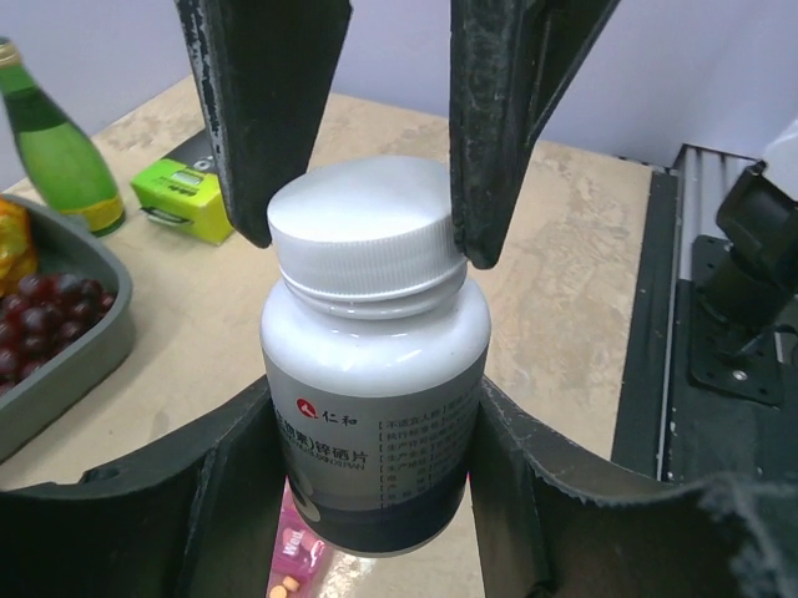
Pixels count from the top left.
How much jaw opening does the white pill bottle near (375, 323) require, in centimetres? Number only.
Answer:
4.5
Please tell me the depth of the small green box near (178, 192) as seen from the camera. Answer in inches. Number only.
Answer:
19.1
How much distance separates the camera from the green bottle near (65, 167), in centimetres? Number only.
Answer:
45.8
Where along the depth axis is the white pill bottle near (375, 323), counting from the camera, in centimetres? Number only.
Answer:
8.6
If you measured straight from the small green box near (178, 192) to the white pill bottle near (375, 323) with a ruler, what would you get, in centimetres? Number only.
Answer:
47.1
